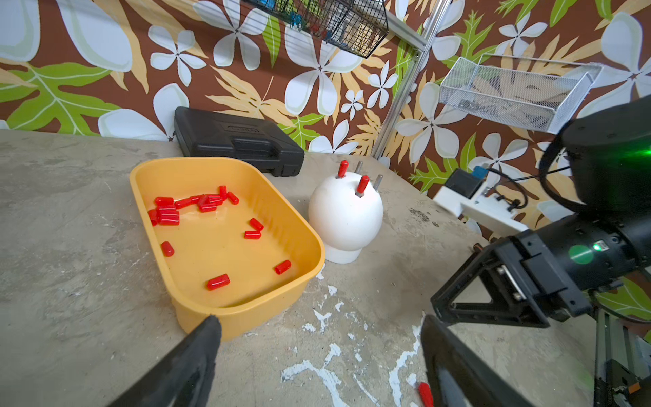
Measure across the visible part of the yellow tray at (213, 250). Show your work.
Real size ≈ 16.2 cm
Opposite edges: (157, 262), (296, 211)
Size in pixels = √((296 - 157)² + (262 - 211)²) = 148 px
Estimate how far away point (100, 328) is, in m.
0.196
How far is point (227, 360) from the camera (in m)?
0.209
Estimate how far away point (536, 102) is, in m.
0.583
